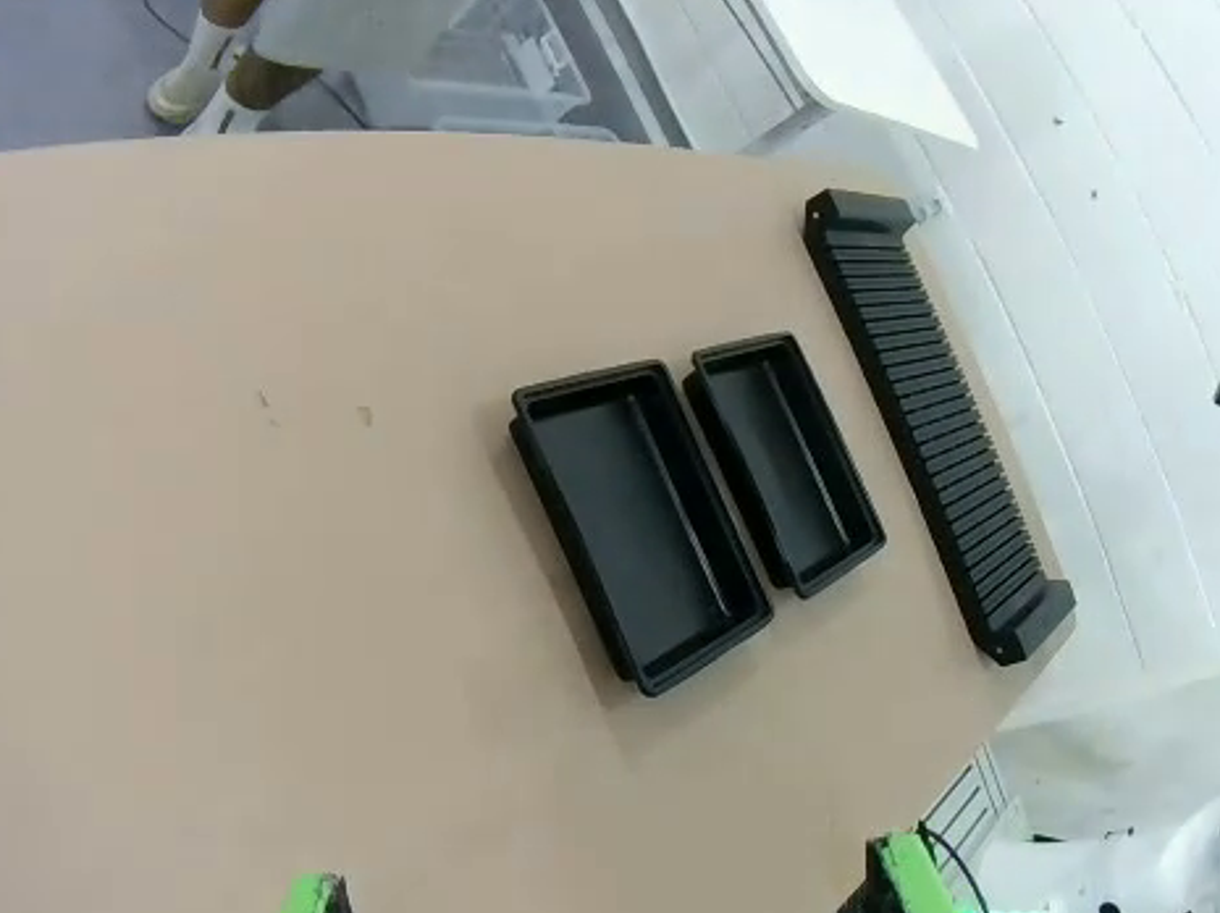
range to the rack at x=932, y=418	0.880 m
the trays at x=704, y=497 length estimate	0.191 m
